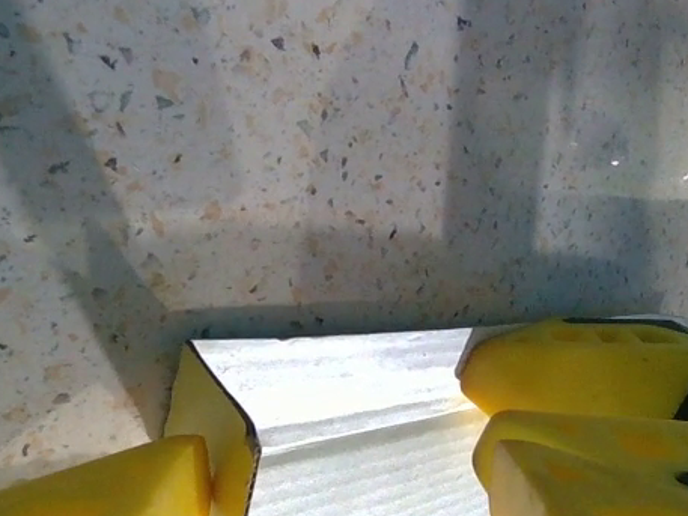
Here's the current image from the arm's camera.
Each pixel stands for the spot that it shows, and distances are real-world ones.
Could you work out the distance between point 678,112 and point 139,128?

8.1 inches

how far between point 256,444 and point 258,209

1.8 inches

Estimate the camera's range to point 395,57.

5.0 inches

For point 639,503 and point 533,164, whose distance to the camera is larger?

point 533,164

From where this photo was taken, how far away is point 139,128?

3.8 inches

